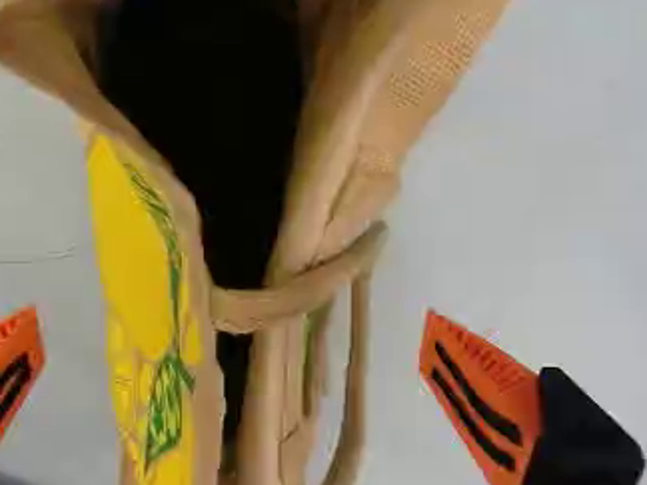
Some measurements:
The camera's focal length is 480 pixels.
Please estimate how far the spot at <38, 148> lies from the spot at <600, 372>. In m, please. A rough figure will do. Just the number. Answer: 0.64
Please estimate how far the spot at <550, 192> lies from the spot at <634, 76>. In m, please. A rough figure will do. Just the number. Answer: 0.13
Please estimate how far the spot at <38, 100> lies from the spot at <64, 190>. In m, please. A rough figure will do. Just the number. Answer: 0.08
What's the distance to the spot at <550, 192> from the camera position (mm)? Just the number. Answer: 516
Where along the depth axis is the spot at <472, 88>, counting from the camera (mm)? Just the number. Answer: 465
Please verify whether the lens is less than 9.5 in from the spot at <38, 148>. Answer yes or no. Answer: no
